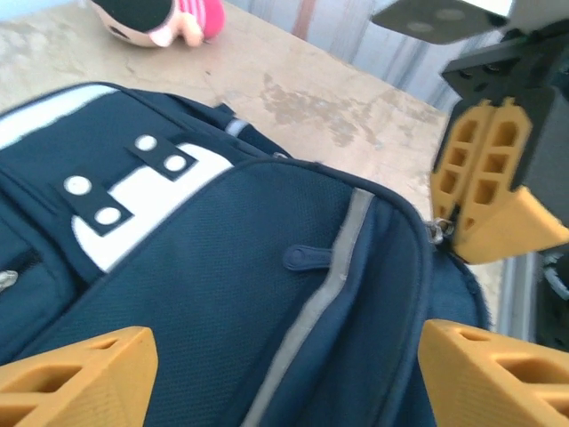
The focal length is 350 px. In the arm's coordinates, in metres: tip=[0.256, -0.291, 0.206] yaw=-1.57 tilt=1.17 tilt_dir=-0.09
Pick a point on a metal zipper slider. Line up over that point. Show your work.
Metal zipper slider: pixel (439, 229)
Going straight down, the gripper lands at: (237, 410)
Gap right in the picture ≈ 0.074 m
Gap up in the picture ≈ 0.061 m
Picture right, in the arm's axes = (cos(yaw), sin(yaw)) = (cos(-1.57), sin(-1.57)) = (0.001, -1.000)
Picture up, in the arm's axes = (-sin(yaw), cos(yaw)) = (1.000, 0.001)
Move = gap right × picture right + gap up × picture up = 0.074 × (0.001, -1.000) + 0.061 × (1.000, 0.001) = (0.061, -0.074) m
Target = tip + move = (0.256, -0.291) + (0.061, -0.074) = (0.317, -0.365) m
Length of the move = √(0.061² + (-0.074)²) = 0.096 m
Lined up to begin with (within 0.02 m)? 0.096 ≥ 0.02, so no
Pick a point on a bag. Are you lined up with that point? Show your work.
Bag: pixel (163, 227)
Going straight down, the gripper lands at: (237, 410)
Gap right in the picture ≈ -0.058 m
Gap up in the picture ≈ 0.100 m
Picture right, in the arm's axes = (cos(yaw), sin(yaw)) = (cos(-1.57), sin(-1.57)) = (0.001, -1.000)
Picture up, in the arm's axes = (-sin(yaw), cos(yaw)) = (1.000, 0.001)
Move = gap right × picture right + gap up × picture up = -0.058 × (0.001, -1.000) + 0.100 × (1.000, 0.001) = (0.100, 0.058) m
Target = tip + move = (0.256, -0.291) + (0.100, 0.058) = (0.356, -0.233) m
Length of the move = √(0.100² + 0.058²) = 0.116 m
Lined up (within 0.02 m)? 0.116 ≥ 0.02, so no
